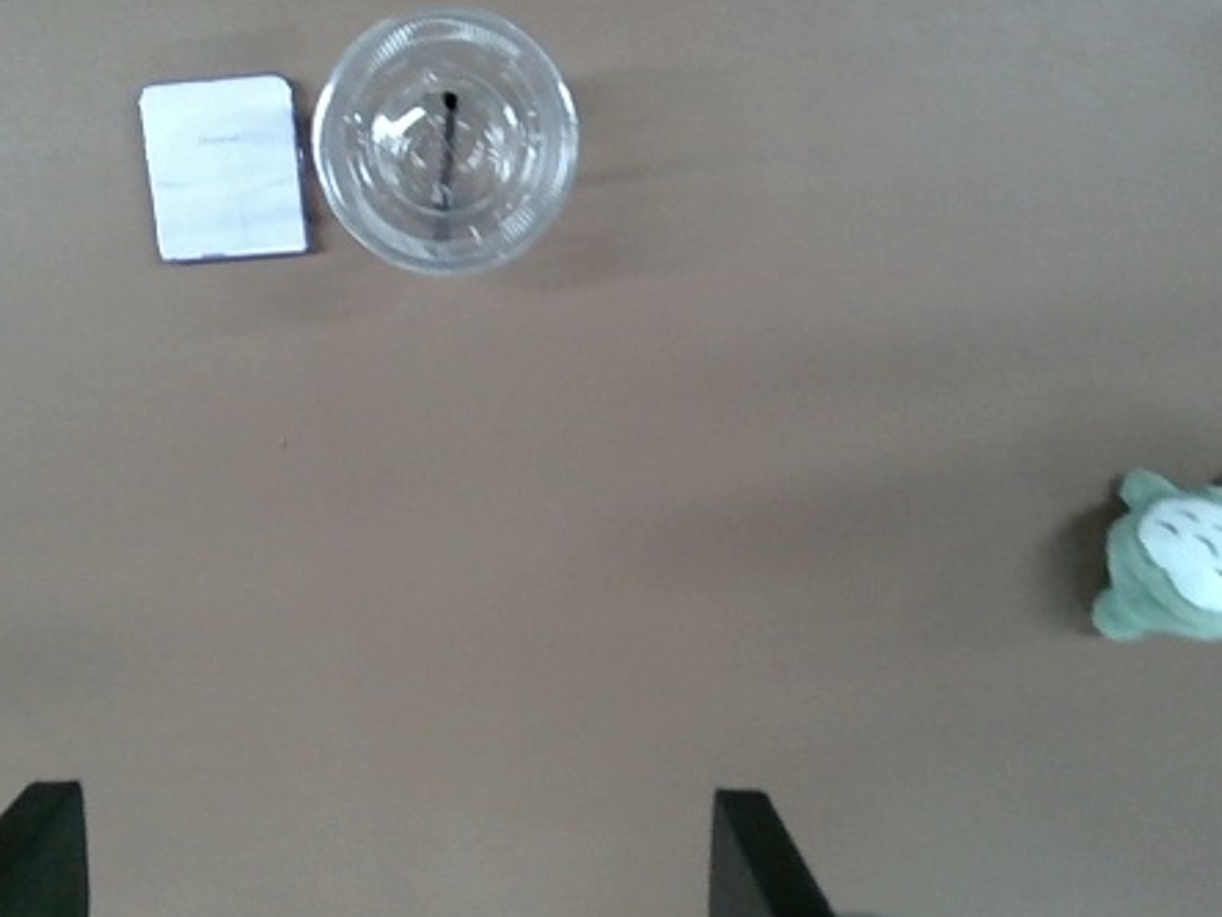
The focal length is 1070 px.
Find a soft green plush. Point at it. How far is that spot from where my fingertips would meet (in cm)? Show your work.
Where the fingertips would meet: at (410, 816), depth: about 16.4 cm
Soft green plush: at (1204, 560), depth: about 52.7 cm
Forward = object depth - fingertip depth = 52.7 - 16.4 = 36.3 cm
Right of the fingertips: about 37.2 cm
Down from the fingertips: about 0.6 cm
Straight-line distance = sqrt(forward^2 + right^2 + down^2) = sqrt(36.3^2 + 37.2^2 + 0.6^2) = 52.0 cm
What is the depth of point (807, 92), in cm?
53.7
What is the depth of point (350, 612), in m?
0.59
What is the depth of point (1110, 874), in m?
0.64
